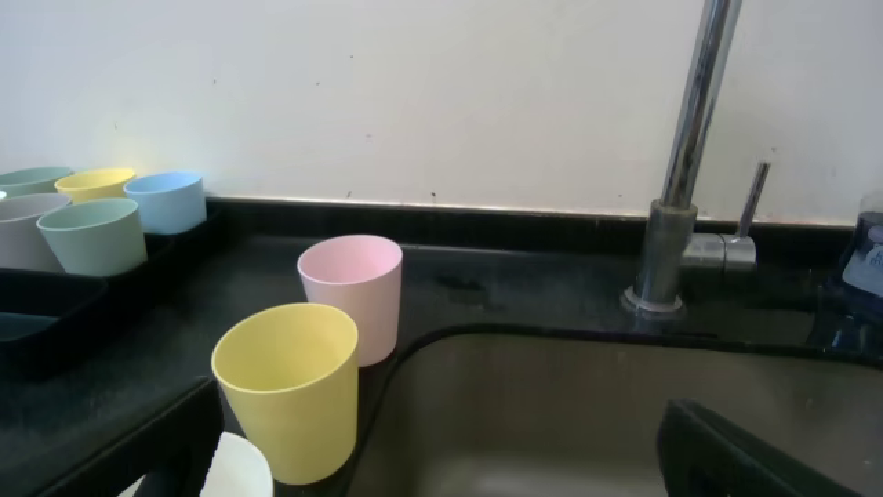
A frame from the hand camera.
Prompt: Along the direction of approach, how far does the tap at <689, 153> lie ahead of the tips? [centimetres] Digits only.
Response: 29.3

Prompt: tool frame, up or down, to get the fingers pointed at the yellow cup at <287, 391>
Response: down

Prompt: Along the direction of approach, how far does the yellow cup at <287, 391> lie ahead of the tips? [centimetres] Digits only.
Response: 8.7

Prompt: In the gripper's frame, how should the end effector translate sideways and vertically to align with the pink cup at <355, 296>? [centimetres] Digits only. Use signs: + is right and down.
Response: (-6.1, 9.6)

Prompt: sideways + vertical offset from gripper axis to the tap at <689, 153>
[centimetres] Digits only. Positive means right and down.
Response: (19.7, 2.6)

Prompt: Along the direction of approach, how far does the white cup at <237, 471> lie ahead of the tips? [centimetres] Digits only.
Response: 4.1

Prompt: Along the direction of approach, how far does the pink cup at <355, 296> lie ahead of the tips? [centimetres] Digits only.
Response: 18.7

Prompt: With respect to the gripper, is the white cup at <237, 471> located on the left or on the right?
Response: left

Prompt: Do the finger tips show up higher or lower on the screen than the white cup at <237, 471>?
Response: higher

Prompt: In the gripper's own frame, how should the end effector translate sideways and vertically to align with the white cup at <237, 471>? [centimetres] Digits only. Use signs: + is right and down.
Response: (-7.8, 7.8)

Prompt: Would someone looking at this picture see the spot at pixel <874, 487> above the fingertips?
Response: no

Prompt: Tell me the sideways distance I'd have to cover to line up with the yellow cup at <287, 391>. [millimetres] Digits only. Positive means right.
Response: -74

